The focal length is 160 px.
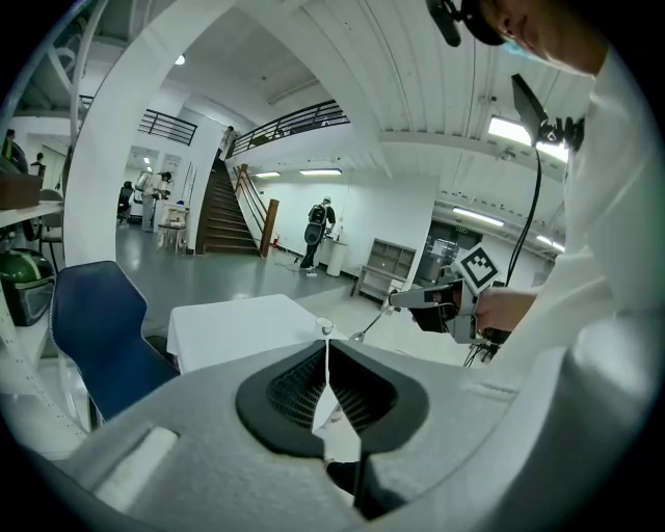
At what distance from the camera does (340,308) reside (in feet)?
8.552

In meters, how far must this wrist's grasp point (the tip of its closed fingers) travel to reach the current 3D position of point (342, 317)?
2.345

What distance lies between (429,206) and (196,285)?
13.273 feet

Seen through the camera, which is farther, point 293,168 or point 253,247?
point 293,168

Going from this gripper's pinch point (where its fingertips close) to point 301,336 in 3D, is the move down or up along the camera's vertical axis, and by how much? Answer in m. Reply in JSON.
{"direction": "down", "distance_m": 0.270}

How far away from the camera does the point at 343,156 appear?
3.057 m

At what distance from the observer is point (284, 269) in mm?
2925

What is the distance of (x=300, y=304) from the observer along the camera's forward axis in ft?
6.460

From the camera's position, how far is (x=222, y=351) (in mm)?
433

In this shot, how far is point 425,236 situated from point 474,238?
2.678 metres

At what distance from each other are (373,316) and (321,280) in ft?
3.776

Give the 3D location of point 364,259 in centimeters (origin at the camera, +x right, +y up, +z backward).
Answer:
(75.9, 12.0, -348.1)

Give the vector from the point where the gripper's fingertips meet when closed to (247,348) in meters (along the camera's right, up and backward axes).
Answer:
(-0.310, -0.255, -0.384)

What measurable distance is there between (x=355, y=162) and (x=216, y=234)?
3424mm

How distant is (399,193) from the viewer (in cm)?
306.0

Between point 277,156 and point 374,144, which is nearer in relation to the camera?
point 374,144

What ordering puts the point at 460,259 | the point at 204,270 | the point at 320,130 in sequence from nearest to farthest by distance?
the point at 460,259, the point at 204,270, the point at 320,130

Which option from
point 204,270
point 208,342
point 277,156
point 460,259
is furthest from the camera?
point 277,156

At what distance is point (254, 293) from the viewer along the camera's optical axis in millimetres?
1724

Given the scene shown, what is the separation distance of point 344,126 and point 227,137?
6.019 m

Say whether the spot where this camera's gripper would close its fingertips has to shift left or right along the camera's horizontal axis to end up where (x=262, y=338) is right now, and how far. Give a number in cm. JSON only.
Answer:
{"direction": "left", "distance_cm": 28.4}

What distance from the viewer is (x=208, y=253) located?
8.207 feet

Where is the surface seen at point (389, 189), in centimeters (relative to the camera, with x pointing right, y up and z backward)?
(129.9, 166.6, -316.2)

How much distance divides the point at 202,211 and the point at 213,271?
1.078 metres

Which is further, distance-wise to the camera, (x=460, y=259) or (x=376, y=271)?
(x=376, y=271)

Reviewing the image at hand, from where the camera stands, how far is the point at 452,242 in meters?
4.222

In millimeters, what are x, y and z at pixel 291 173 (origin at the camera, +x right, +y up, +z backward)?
(-1288, 3025, -4656)
